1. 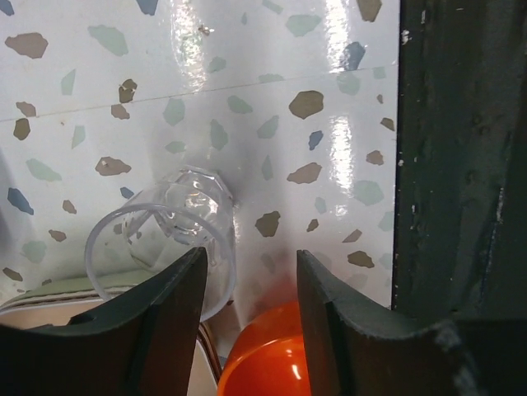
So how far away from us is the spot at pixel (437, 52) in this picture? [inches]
6.4

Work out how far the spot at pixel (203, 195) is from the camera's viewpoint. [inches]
7.3

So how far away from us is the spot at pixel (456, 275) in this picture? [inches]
8.7

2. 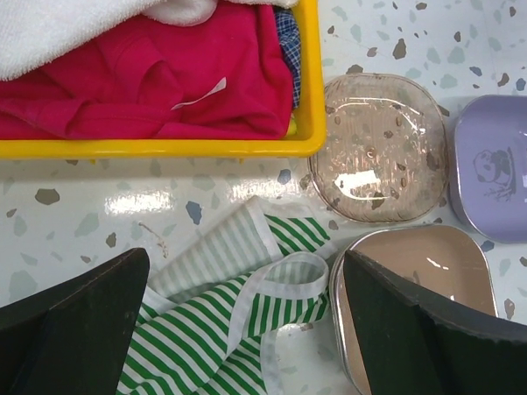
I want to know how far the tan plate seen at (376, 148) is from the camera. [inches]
13.4

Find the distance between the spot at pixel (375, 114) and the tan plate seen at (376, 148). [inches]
1.4

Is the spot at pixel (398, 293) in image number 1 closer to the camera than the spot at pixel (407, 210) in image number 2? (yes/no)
yes

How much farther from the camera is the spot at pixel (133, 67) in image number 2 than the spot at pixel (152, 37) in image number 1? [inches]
2.8

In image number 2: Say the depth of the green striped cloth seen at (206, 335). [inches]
9.8

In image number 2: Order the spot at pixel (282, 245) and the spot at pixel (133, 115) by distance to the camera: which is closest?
spot at pixel (133, 115)

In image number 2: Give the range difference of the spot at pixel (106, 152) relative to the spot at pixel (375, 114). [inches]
-4.2

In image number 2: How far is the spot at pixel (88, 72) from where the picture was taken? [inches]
9.2

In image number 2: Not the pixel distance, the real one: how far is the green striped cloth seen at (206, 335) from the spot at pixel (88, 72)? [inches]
8.0

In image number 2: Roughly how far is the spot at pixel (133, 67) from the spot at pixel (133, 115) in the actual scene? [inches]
1.3

